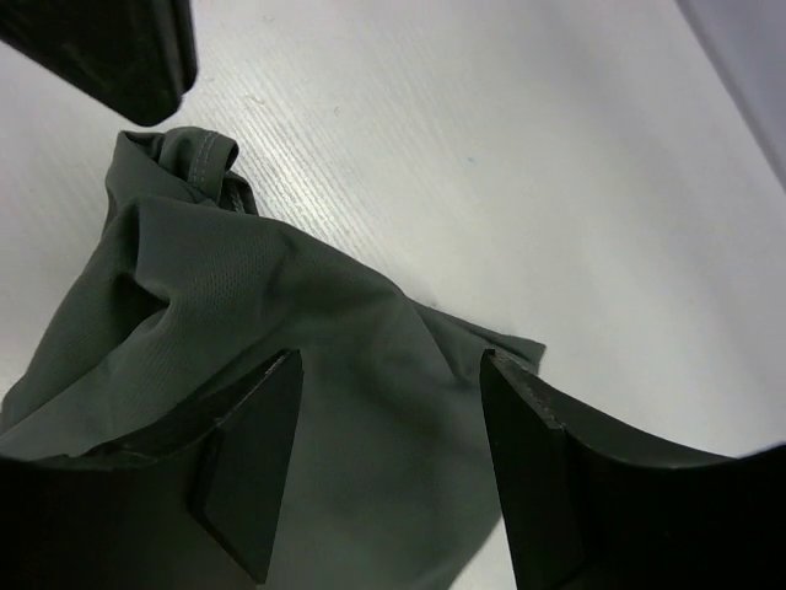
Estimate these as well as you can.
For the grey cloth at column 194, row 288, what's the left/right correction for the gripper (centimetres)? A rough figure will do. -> 6 cm left
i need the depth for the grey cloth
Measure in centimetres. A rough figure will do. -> approx. 14 cm
